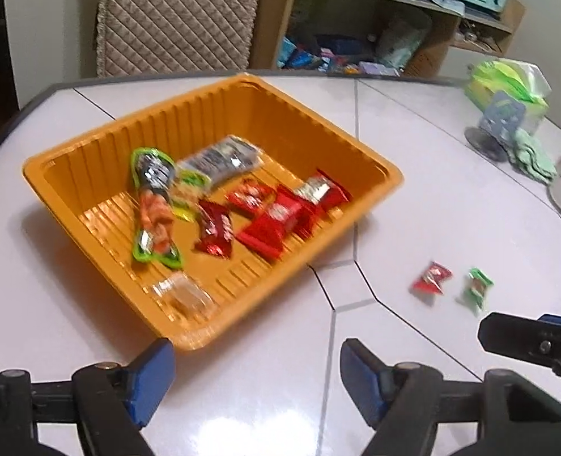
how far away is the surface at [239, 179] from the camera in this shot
43.1 cm
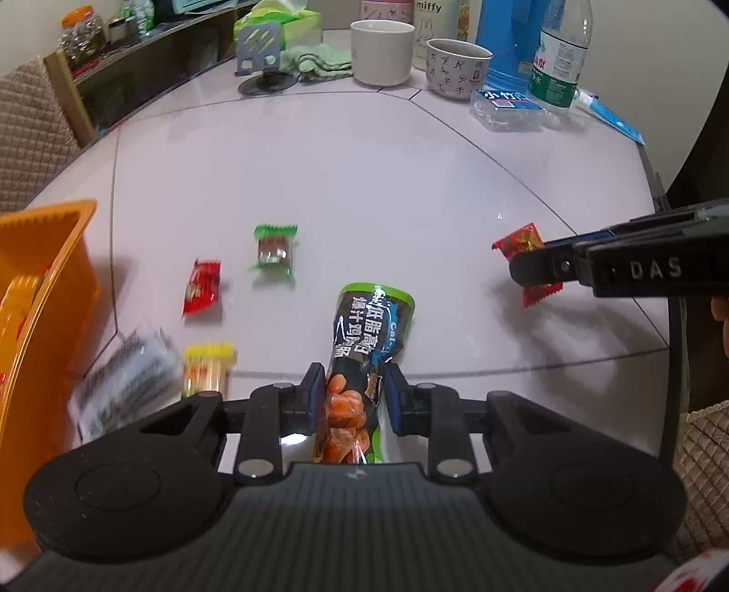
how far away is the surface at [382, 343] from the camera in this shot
16.2 cm
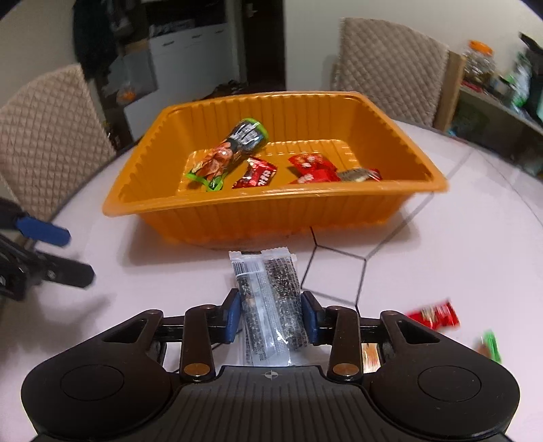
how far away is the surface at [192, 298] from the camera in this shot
18.5 cm
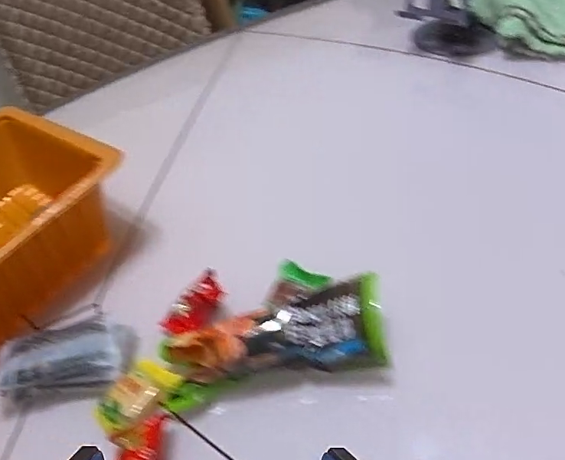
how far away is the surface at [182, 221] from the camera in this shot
39.2 cm
